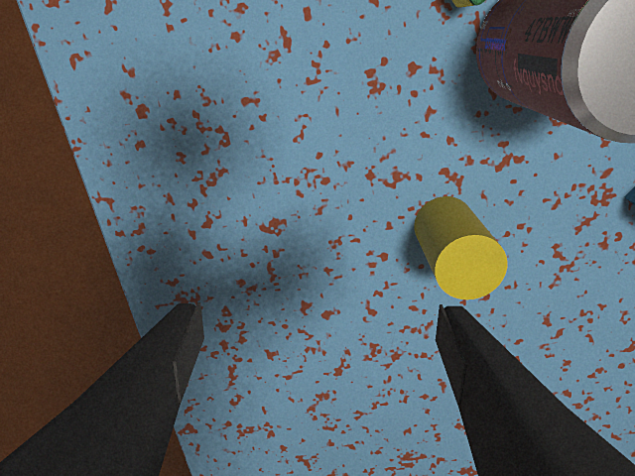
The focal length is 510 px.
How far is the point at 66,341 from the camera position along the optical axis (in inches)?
57.78

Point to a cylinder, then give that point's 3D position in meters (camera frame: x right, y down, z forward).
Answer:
(459,249), at (0.077, 0.006, 0.275)

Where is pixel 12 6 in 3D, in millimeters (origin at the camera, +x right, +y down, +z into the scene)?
(-677, -514, 1127)

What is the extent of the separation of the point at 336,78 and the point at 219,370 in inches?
9.08

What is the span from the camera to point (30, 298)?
1.414 meters

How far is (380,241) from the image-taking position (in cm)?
34.6

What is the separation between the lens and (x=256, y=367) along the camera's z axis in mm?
387

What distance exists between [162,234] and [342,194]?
12.5 centimetres

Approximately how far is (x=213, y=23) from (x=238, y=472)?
350 millimetres

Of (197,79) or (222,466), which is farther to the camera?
(222,466)

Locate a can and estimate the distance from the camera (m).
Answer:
(565, 60), 0.189 m

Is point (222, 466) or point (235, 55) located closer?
point (235, 55)

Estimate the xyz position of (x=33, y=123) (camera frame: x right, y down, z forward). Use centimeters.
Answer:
(-68.7, -27.7, 122.6)

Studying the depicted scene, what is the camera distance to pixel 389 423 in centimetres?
40.8

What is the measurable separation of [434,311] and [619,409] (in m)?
0.178

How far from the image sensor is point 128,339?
1.464m

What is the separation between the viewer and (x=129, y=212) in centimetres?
33.9

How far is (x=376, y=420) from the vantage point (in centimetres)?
40.7

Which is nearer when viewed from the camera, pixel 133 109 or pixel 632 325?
pixel 133 109
